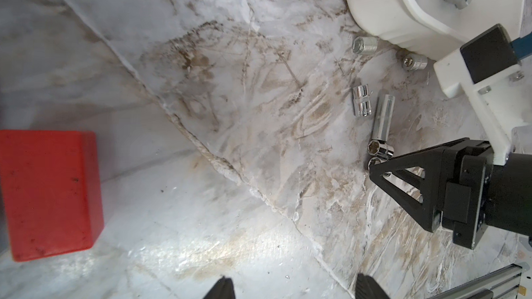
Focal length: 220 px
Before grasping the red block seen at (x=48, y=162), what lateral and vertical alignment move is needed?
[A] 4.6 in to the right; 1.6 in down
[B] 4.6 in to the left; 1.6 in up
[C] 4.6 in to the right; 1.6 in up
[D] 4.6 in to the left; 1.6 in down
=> [B] 4.6 in to the left; 1.6 in up
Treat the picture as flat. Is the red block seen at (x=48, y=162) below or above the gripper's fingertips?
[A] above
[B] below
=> [A] above
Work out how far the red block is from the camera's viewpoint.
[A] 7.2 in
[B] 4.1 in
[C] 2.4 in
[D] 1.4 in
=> [B] 4.1 in
